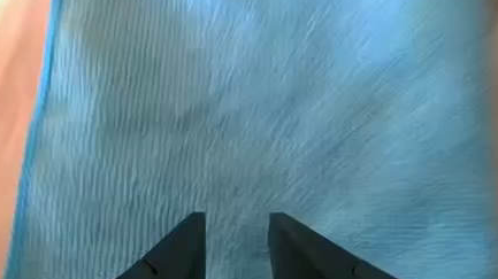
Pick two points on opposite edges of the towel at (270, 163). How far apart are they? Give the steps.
Real size ≈ 15.9 cm
Endpoints: (23, 163), (491, 163)
Size in the image = 491 - 23 = 468 px
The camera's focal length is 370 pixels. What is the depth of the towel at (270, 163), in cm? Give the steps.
Depth = focal length * real size / size in the image = 370 * 15.9 / 468 = 12.6 cm
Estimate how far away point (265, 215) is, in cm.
12.3
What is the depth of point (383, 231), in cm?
11.6
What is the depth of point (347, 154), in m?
0.120
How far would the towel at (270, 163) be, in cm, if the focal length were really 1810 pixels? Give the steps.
Depth = focal length * real size / size in the image = 1810 * 15.9 / 468 = 61.5 cm
